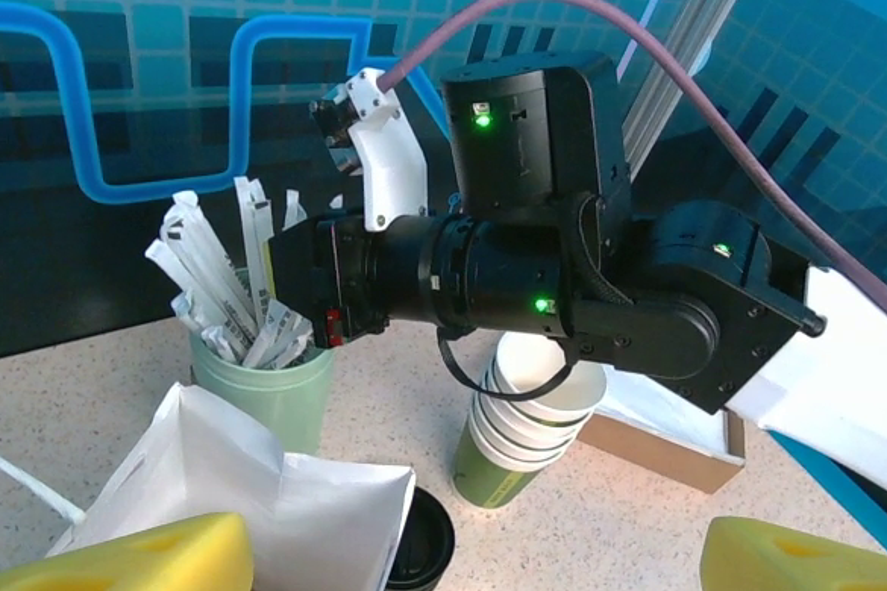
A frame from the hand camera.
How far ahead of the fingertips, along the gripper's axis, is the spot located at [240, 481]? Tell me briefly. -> About 13.1 centimeters.
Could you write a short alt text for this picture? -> A black robot arm reaches over a speckled counter with stacked paper cups and a green container of paper-wrapped sticks.
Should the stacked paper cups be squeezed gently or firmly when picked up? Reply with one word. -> Gently
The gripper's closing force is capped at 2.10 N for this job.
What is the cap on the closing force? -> 2.10 N
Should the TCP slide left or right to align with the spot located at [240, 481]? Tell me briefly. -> Easy: left.
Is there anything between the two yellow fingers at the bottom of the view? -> The yellow fingers are wide apart and don't appear to be gripping anything.
